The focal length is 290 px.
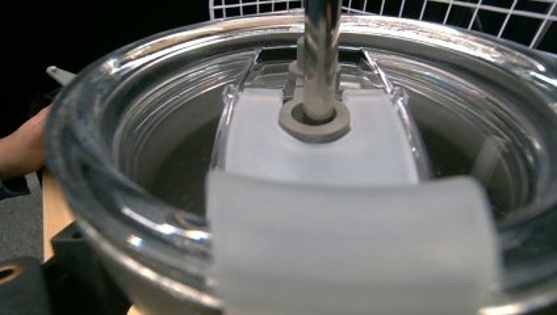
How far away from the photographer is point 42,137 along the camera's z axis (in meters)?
0.357

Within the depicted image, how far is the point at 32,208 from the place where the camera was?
1.186m

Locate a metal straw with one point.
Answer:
(321, 45)

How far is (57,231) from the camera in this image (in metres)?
0.338

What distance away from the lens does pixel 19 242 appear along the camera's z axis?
3.518ft

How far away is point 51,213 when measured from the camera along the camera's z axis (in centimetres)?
35.9

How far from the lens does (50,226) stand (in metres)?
0.344

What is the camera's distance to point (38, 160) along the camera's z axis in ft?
1.225
